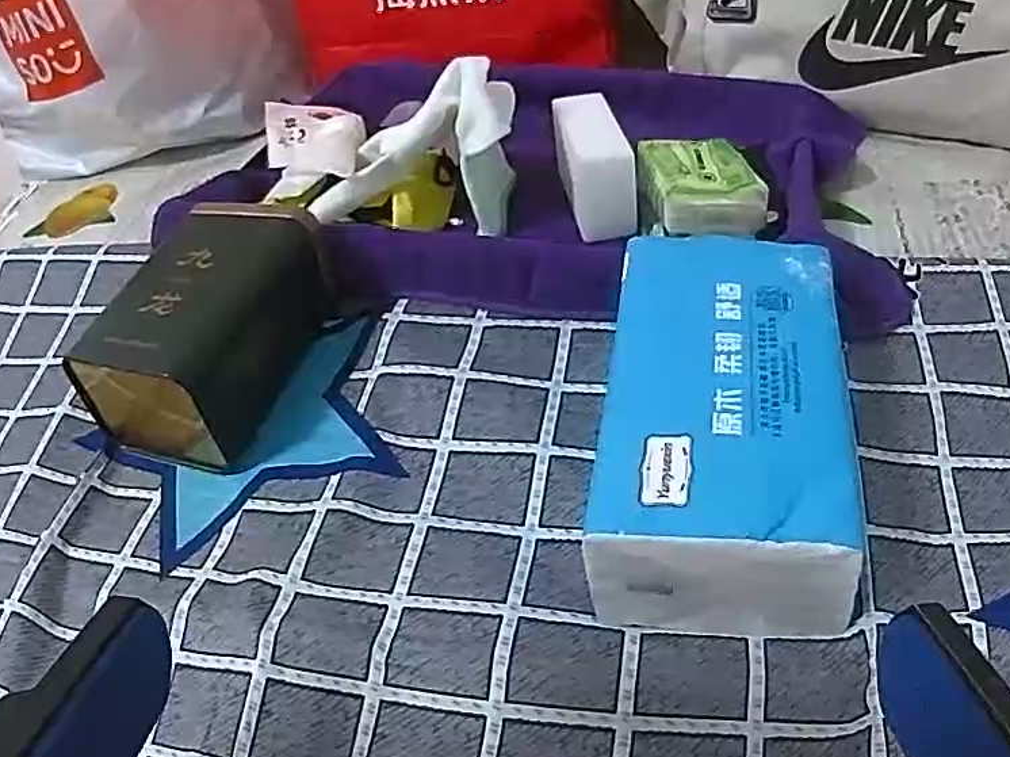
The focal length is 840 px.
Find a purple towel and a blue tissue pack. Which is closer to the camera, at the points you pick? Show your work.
Purple towel: pixel (542, 272), depth ≈ 39.2 cm
Blue tissue pack: pixel (722, 517), depth ≈ 24.5 cm
Depths: 24.5 < 39.2
Answer: blue tissue pack
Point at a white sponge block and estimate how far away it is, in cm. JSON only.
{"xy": [593, 150], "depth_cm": 41.4}
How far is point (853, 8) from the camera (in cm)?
46.6
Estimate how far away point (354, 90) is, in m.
0.574
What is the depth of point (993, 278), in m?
0.375
